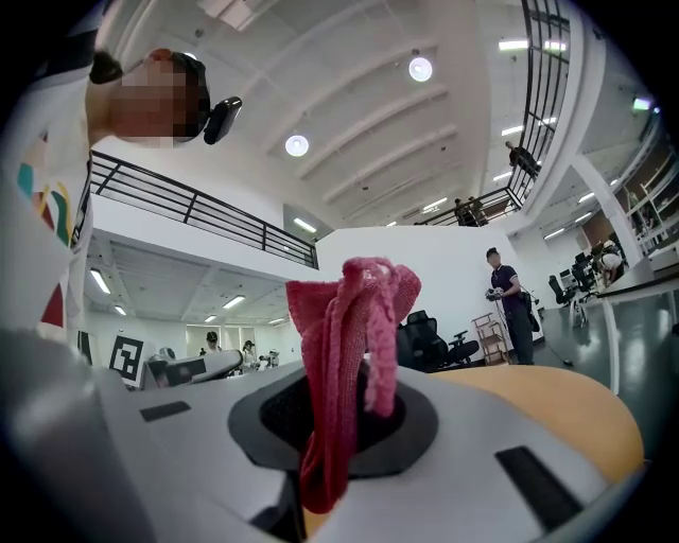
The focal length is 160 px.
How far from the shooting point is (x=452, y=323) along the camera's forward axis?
2201 mm

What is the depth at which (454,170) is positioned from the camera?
4.561m

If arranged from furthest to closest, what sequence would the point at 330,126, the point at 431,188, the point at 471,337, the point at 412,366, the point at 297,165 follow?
the point at 431,188 → the point at 297,165 → the point at 330,126 → the point at 471,337 → the point at 412,366

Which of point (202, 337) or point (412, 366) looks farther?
point (202, 337)

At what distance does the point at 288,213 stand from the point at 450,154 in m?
5.858

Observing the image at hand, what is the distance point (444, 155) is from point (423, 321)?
5722 millimetres

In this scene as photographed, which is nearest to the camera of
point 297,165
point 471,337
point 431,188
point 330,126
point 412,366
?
point 412,366

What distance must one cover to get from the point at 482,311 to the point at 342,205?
556.4cm

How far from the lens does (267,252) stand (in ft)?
9.090

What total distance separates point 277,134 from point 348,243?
3448 mm

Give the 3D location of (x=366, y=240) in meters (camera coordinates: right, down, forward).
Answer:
(0.623, -0.759, 3.332)

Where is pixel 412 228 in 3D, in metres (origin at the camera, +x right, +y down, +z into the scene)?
(1.454, -0.921, 2.882)

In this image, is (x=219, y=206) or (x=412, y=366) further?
(x=219, y=206)

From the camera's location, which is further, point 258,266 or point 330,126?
point 330,126

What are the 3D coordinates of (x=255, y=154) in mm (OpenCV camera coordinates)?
(-2171, -3226, 3378)

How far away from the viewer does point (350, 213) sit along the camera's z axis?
6.336 metres

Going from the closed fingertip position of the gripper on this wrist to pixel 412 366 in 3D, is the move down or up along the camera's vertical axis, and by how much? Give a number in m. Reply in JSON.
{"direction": "down", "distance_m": 1.000}

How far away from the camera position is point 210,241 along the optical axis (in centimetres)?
197.5

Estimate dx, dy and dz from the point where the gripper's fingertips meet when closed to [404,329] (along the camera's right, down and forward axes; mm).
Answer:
(862, 624, 1784)

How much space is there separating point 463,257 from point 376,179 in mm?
4167

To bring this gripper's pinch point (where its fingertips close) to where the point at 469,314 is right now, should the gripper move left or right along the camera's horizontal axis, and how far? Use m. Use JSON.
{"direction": "right", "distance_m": 2.121}

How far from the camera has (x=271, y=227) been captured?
10.492 ft

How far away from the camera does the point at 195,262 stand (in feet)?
6.687

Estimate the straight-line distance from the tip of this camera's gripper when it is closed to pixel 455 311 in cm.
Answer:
290.7

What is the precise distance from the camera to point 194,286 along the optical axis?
2.690 m

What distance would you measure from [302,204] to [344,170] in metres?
1.801

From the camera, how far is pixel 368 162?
14.771ft
